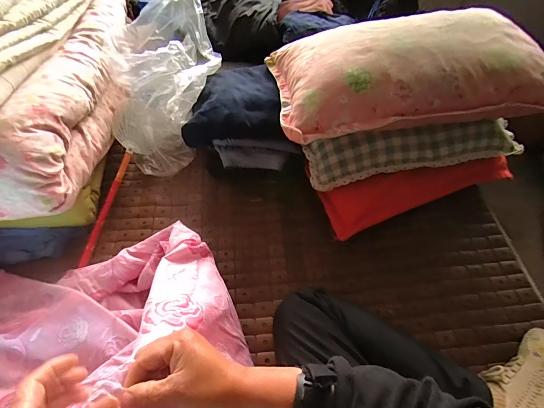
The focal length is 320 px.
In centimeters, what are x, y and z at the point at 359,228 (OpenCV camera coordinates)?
(20.2, 5.8, 73.5)

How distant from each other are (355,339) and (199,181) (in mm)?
553

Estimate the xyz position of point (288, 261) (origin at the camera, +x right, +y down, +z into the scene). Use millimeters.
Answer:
(37, 128, 707)

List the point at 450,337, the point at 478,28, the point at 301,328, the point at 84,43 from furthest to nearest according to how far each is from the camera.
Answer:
the point at 84,43, the point at 478,28, the point at 450,337, the point at 301,328

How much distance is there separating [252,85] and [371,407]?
68.0 centimetres

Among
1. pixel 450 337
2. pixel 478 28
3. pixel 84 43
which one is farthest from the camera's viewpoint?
pixel 84 43

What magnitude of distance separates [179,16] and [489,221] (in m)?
0.934

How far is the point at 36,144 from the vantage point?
539mm

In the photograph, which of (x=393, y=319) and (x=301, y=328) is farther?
(x=393, y=319)

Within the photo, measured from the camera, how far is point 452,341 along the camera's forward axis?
1.942 ft

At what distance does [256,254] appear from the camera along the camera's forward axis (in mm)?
719

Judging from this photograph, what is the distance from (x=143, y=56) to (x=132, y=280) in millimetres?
519

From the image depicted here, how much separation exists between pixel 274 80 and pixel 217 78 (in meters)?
0.143

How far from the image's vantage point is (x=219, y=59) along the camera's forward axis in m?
0.804

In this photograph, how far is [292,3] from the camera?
1.070 m

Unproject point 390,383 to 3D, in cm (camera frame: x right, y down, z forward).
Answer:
(11.5, 17.4, 30.4)

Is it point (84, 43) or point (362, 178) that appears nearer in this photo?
point (362, 178)

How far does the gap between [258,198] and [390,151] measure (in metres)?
0.321

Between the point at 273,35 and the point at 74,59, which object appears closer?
the point at 74,59

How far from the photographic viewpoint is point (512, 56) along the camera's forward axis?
0.634 meters

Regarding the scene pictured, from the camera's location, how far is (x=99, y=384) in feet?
0.916

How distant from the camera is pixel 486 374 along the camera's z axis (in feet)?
1.770

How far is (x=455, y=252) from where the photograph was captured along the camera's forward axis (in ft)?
2.325
